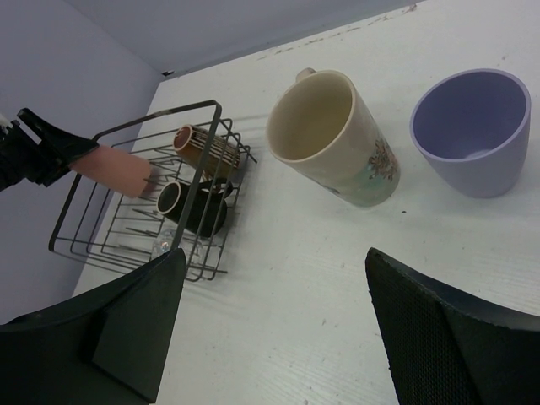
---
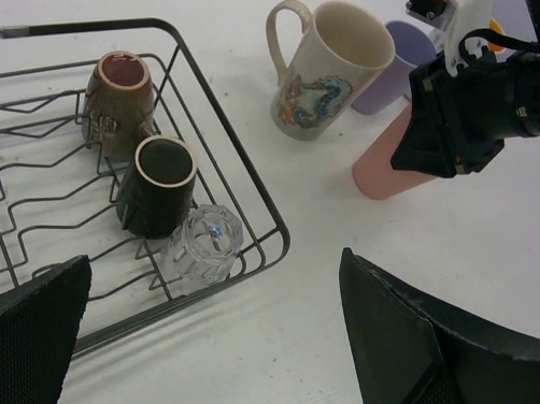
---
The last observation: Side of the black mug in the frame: left.
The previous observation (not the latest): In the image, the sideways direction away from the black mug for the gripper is right.
